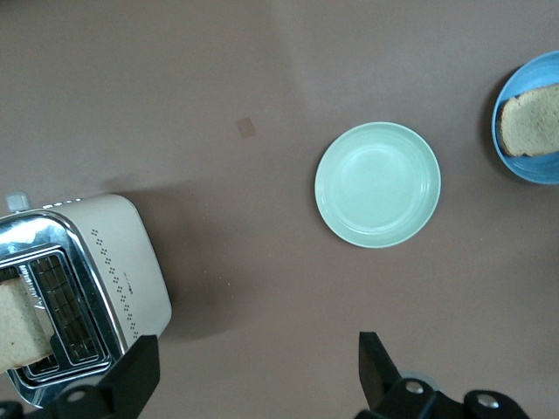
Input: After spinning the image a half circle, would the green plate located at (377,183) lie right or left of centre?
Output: left
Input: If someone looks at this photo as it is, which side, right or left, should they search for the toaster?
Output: left
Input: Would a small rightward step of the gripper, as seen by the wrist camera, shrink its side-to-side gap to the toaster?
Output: no
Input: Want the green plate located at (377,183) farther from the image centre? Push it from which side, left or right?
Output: left
